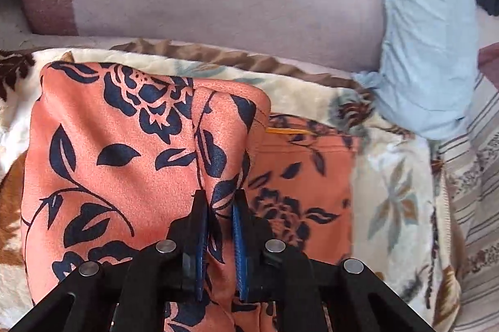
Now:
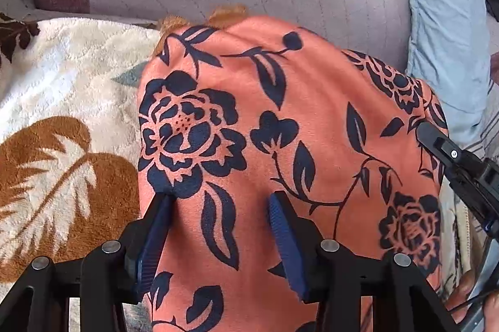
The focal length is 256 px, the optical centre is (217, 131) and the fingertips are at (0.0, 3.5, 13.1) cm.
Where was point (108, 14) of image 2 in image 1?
[94, 35]
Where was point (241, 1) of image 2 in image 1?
[209, 16]
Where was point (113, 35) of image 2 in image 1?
[97, 61]
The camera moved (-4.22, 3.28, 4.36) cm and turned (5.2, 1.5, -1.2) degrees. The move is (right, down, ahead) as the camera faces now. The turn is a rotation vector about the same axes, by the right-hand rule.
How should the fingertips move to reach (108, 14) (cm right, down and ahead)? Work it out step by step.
Match in image 1: (94, 35)
Lens distortion: large, but it mostly cancels out here
With the camera's turn undone = (94, 35) rotated by (-5.2, -1.5, 1.2) degrees = (91, 57)
Disparity in y = 57 - 14 = 43 px
Pixels from centre = 57 - 131 = -74 px
Depth = (focal length × move down - pixels from centre × move ahead) / disparity = (256 × 3.28 - (-74) × 4.36) / 43 = (839.68 - (-322.64)) / 43 = 1162.32 / 43 = 27.0 cm
Right of the camera ≈ -13.4 cm
Down from the camera ≈ -14.3 cm
Offset = (right, down, depth) - fingertips = (-13.4, -14.3, 27.0) - (0.0, 3.5, 13.1) = (-13.4, -17.8, 13.9) cm
Would the fingertips close on that exact spot? no
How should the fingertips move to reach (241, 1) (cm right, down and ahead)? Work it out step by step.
Match in image 1: (209, 16)
Lens distortion: too large to triangulate
Depth ≈ 26.6 cm
Right of the camera ≈ 2.7 cm
Down from the camera ≈ -15.0 cm
Offset = (right, down, depth) - fingertips = (2.7, -15.0, 26.6) - (0.0, 3.5, 13.1) = (2.7, -18.5, 13.5) cm
Would the fingertips close on that exact spot? no
